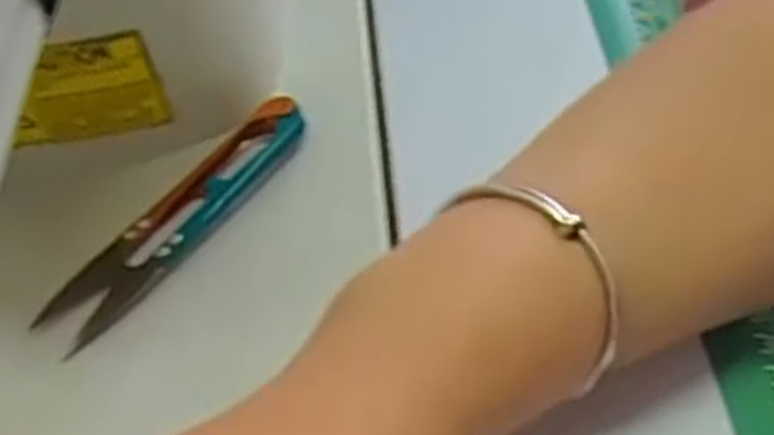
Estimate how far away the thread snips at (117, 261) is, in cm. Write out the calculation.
Edge pixels: (34, 329), (287, 96)
Actual span ≈ 10.4 cm
Span in pixels = sqrt((287 - 34)^2 + (329 - 96)^2) = 344 px
Focal length ≈ 1020 px
Depth = focal length * actual span / span in pixels = 1020 * 10.4 / 344 = 30.8 cm
